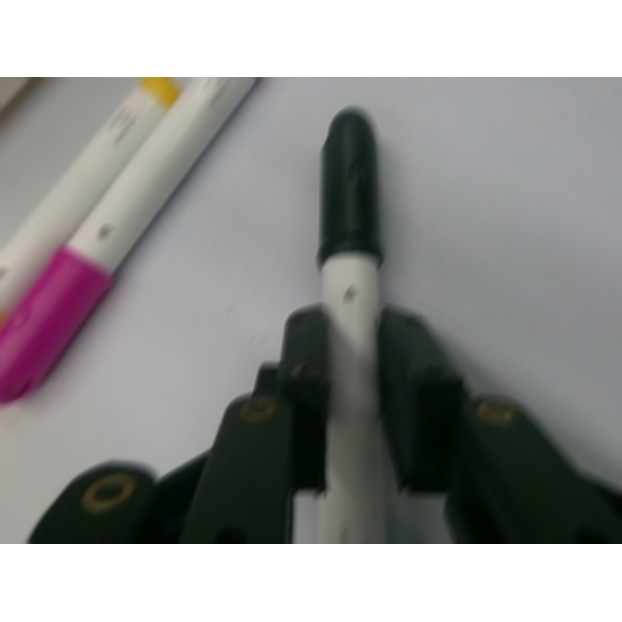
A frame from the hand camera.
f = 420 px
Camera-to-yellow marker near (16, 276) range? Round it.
12 centimetres
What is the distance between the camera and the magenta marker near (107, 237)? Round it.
12 centimetres
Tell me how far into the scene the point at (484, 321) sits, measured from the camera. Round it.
12 centimetres
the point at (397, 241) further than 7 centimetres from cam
yes
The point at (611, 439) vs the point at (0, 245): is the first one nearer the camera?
yes
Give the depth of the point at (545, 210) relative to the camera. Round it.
12 centimetres
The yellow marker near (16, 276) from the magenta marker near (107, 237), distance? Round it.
3 centimetres
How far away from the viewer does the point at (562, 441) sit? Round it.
11 centimetres
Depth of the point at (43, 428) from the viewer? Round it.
12 centimetres
